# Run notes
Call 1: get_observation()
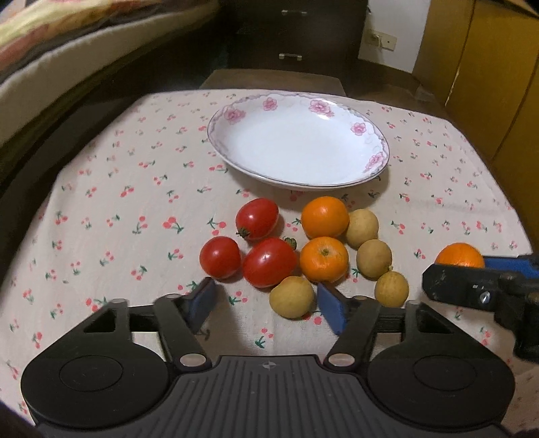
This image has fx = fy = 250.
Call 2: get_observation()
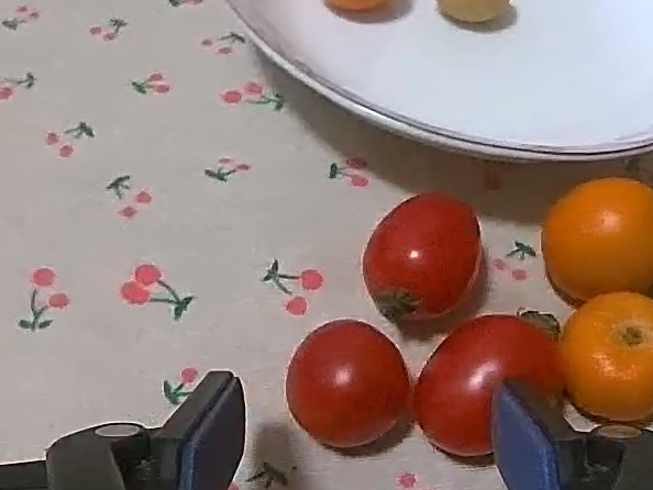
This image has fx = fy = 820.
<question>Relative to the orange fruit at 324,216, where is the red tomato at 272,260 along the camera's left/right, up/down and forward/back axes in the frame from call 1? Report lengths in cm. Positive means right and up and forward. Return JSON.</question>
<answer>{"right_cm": -3.8, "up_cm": -2.9, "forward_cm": -2.0}</answer>
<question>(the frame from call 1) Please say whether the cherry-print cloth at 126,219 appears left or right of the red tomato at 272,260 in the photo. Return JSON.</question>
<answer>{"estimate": "left"}</answer>
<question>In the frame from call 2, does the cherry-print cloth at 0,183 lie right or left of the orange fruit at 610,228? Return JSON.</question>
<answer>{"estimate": "left"}</answer>
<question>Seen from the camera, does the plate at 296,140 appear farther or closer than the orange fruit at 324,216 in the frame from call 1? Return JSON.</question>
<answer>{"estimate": "farther"}</answer>
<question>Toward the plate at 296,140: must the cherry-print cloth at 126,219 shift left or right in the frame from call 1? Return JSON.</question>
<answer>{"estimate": "right"}</answer>
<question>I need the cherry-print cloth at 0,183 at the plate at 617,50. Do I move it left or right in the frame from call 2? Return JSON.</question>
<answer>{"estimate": "right"}</answer>
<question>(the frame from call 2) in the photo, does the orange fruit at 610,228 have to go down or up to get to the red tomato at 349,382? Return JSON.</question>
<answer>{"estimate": "down"}</answer>
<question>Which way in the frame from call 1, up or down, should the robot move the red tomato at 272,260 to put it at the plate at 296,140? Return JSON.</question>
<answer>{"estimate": "up"}</answer>
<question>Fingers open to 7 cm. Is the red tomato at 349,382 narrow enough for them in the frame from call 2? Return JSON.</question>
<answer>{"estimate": true}</answer>
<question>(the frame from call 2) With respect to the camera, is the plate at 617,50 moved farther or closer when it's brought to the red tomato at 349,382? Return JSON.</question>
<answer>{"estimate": "closer"}</answer>
